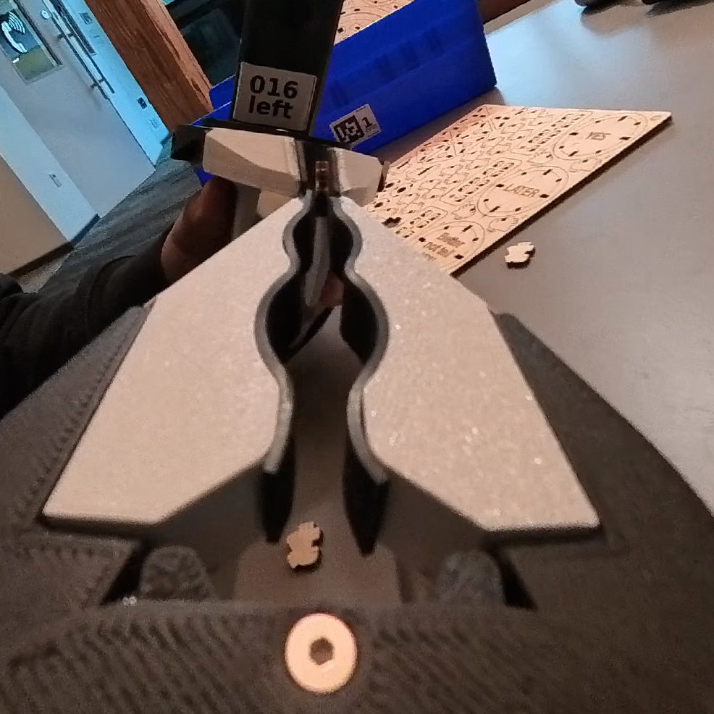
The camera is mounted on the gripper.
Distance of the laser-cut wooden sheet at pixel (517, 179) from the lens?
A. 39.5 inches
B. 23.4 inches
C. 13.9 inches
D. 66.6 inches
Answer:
C.
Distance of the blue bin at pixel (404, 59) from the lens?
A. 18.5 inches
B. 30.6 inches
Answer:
A.
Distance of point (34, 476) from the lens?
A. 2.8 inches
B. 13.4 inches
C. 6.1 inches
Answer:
A.
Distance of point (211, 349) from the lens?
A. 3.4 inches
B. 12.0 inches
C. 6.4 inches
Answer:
A.
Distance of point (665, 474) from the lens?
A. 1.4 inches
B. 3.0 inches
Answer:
B.
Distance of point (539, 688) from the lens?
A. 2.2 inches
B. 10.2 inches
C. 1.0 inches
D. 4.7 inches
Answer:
A.
